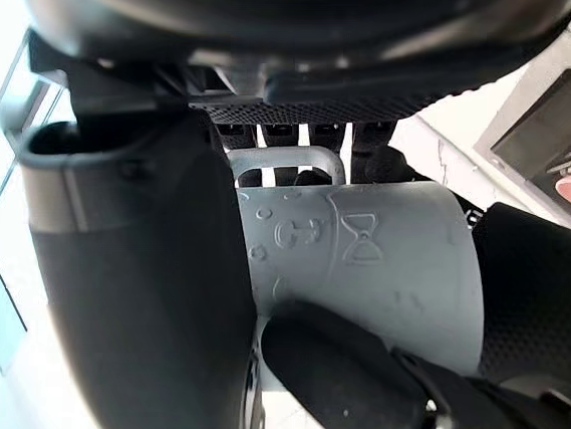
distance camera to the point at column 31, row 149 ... 4.5 cm.
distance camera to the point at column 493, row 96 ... 37.9 cm.
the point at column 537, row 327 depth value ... 11.1 cm.
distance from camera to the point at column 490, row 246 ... 13.0 cm.
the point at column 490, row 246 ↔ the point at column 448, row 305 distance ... 7.4 cm.
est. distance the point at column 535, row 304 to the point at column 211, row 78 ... 13.8 cm.
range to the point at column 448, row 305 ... 7.6 cm.
